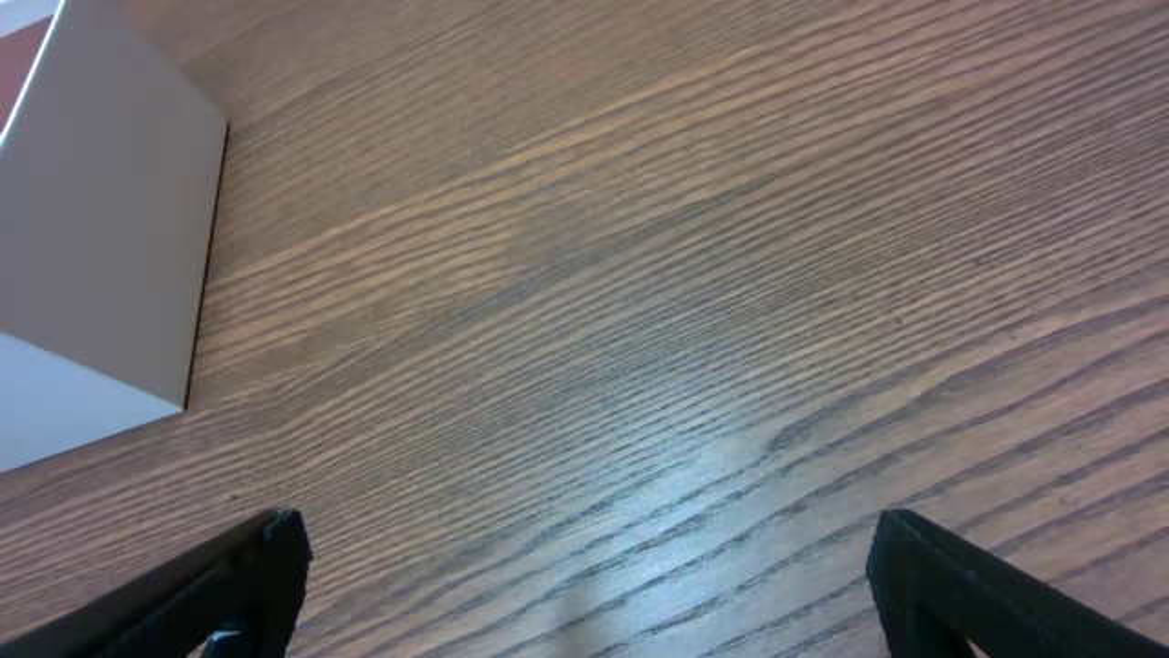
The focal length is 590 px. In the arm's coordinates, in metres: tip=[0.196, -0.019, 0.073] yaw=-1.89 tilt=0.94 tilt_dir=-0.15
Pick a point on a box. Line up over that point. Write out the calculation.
Box: pixel (115, 130)
Spot straight below the gripper: (649, 589)
Offset right in the picture ≈ -0.215 m
Offset up in the picture ≈ 0.180 m
Picture right, in the arm's axes = (cos(yaw), sin(yaw)) = (cos(-1.89), sin(-1.89)) = (-0.314, -0.949)
Picture up, in the arm's axes = (-sin(yaw), cos(yaw)) = (0.949, -0.314)
Move = offset right × picture right + offset up × picture up = -0.215 × (-0.314, -0.949) + 0.180 × (0.949, -0.314) = (0.238, 0.148) m
Target = tip + move = (0.196, -0.019) + (0.238, 0.148) = (0.434, 0.129) m
Length of the move = √(0.238² + 0.148²) = 0.280 m
Lined up already (within 0.02 m)? 0.280 ≥ 0.02, so no
